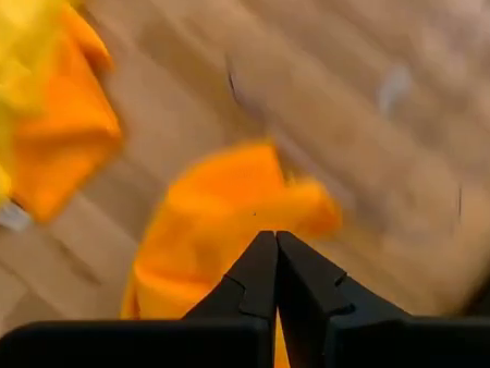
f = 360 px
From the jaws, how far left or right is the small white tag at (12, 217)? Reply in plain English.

For the fingers to line up with the small white tag at (12, 217), the hand should shift 216 millimetres to the left.

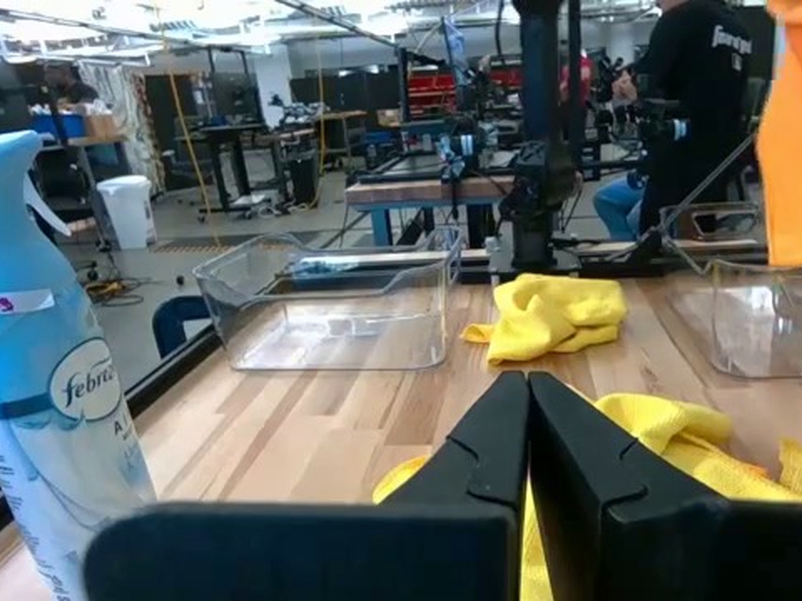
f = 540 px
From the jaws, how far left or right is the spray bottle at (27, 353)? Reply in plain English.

For the fingers to line up with the spray bottle at (27, 353), the hand should shift 212 millimetres to the left.

